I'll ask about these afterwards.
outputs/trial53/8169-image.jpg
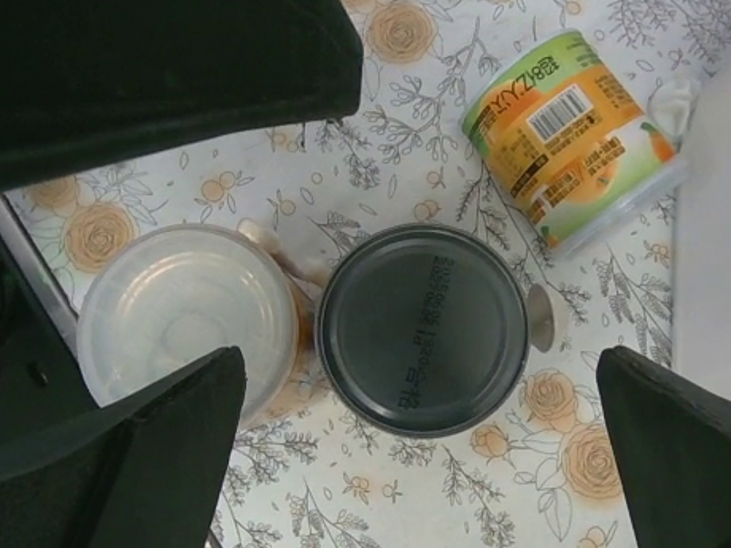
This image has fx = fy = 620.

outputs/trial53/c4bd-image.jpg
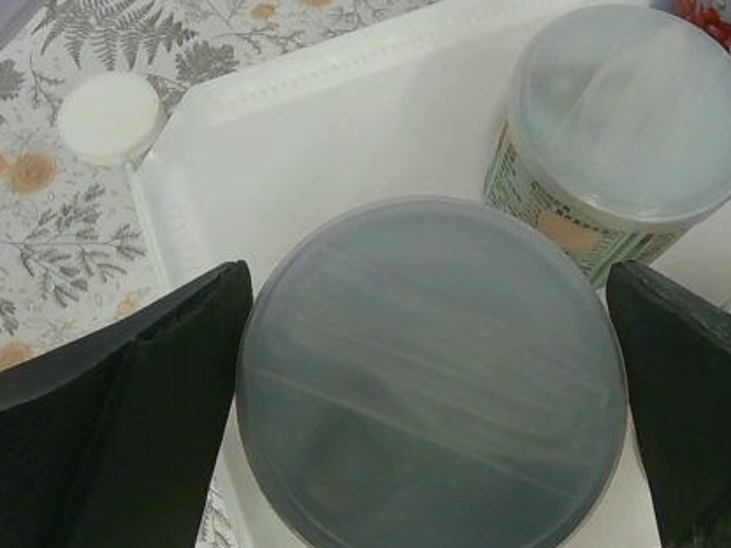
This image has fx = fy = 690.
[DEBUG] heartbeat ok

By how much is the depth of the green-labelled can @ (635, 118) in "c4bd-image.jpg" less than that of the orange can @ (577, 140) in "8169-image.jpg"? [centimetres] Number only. 9.3
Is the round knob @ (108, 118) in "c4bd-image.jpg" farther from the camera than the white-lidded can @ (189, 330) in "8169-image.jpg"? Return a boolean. true
